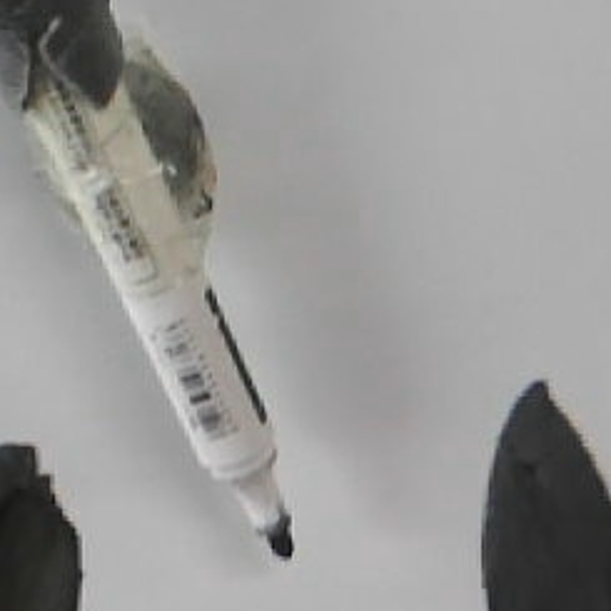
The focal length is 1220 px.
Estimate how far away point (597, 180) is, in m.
0.229
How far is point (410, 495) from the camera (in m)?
0.248
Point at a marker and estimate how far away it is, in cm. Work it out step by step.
Location: (110, 120)
Opposite edges: (72, 216), (205, 147)
Apparent span = √((205 - 72)² + (216 - 147)²) = 150 px
True span ≈ 2.5 cm
Distance = focal length × true span / apparent span = 1220 × 2.5 / 150 = 20.3 cm
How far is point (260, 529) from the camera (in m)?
0.232
